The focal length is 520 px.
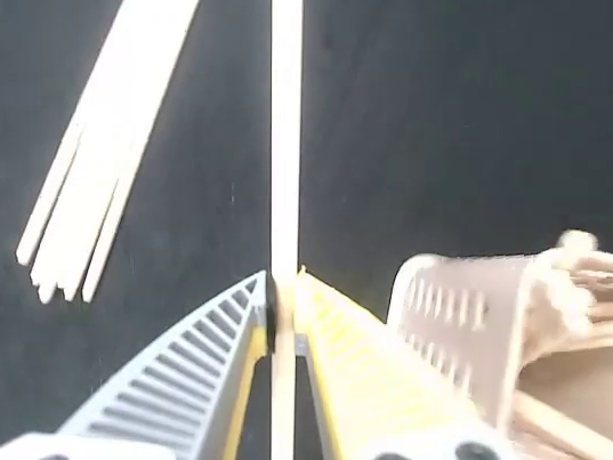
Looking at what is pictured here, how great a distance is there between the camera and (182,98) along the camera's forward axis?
31.0cm

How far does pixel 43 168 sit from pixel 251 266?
134 mm

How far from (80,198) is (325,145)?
5.82 inches

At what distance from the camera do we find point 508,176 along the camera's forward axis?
12.75 inches

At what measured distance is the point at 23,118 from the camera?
30.2cm

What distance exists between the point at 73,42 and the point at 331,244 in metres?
0.196

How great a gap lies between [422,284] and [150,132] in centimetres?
18.1

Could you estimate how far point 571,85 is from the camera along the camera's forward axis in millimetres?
330

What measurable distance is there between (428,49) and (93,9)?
207 mm

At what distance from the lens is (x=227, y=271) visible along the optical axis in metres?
0.306

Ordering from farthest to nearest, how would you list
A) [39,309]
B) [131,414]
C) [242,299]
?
[39,309], [242,299], [131,414]

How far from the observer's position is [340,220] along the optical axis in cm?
31.3

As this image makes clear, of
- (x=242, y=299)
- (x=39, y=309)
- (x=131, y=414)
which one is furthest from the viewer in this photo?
(x=39, y=309)

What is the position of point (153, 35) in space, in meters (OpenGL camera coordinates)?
(-0.093, 0.118, -0.311)

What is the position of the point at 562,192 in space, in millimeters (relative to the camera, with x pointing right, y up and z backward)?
(160, 24, -326)

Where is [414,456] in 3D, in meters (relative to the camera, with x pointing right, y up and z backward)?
(0.015, -0.032, -0.075)

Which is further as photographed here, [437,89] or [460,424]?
[437,89]

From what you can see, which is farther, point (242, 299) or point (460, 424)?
point (242, 299)

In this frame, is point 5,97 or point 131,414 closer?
point 131,414

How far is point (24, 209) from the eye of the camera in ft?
0.983

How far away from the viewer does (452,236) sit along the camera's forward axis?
0.318 meters

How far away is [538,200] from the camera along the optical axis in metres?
0.325

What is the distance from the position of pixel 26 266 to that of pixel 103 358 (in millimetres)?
69
